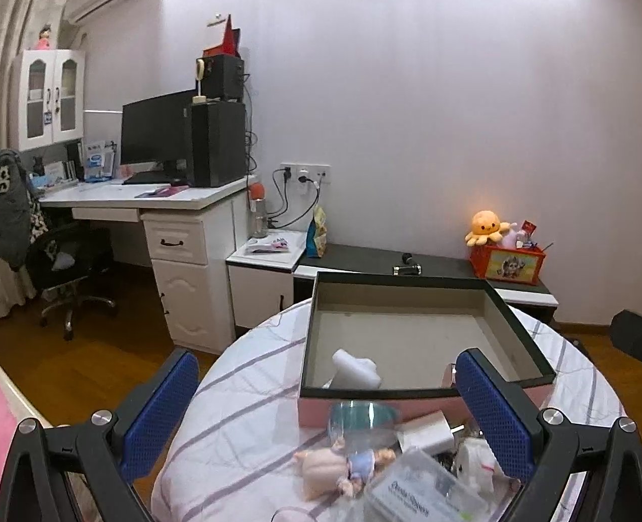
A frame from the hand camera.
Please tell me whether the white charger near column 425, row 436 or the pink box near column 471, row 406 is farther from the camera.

white charger

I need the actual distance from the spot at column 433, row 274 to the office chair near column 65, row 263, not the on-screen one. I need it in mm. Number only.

1829

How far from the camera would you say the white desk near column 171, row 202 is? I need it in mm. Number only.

1048

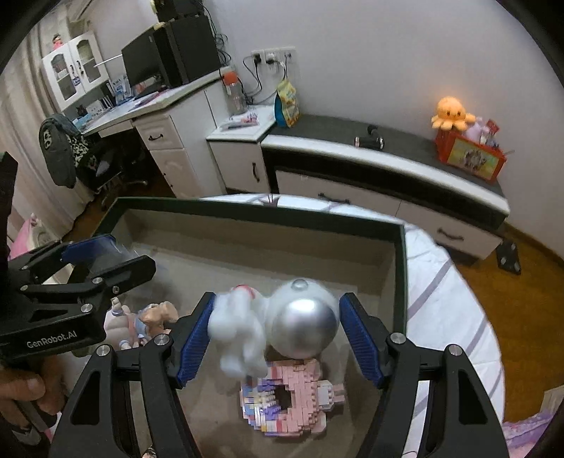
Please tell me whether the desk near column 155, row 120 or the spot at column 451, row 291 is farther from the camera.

desk near column 155, row 120

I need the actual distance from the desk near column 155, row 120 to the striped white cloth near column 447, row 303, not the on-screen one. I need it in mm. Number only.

1092

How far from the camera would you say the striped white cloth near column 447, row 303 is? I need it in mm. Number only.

136

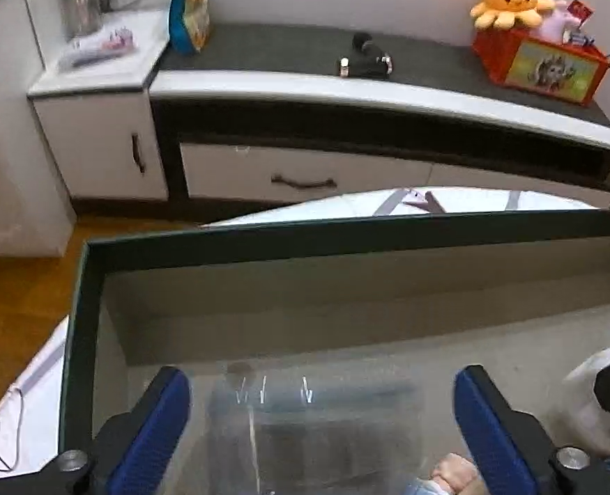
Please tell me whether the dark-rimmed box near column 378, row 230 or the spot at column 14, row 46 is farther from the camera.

spot at column 14, row 46

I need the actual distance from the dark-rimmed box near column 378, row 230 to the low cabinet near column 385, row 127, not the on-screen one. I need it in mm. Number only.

790

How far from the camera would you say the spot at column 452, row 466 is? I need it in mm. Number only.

120

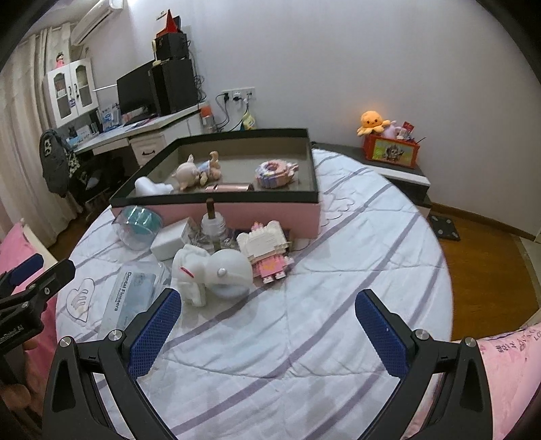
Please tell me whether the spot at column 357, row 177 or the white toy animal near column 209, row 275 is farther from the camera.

spot at column 357, row 177

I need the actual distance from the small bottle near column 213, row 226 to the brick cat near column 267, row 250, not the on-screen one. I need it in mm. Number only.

52

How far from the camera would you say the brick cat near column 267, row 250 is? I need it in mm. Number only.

184

